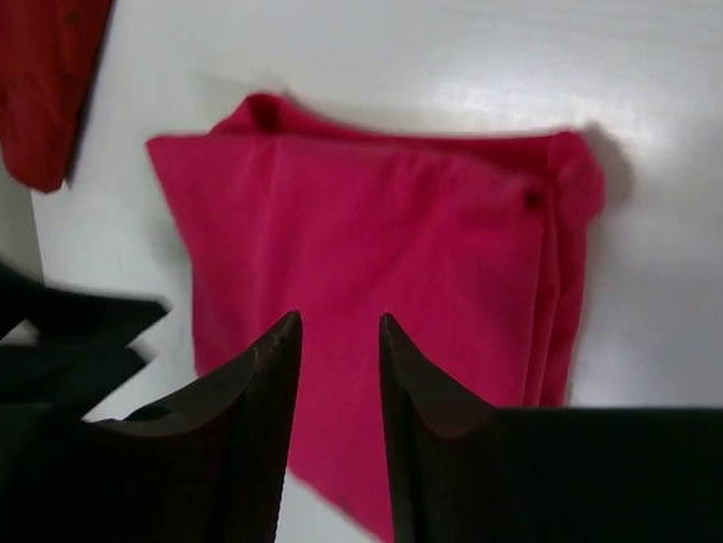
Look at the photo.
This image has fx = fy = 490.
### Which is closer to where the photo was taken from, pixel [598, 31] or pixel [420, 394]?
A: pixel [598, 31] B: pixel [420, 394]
B

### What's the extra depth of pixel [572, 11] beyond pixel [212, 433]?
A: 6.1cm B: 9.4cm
B

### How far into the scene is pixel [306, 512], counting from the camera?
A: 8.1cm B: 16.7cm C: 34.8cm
C

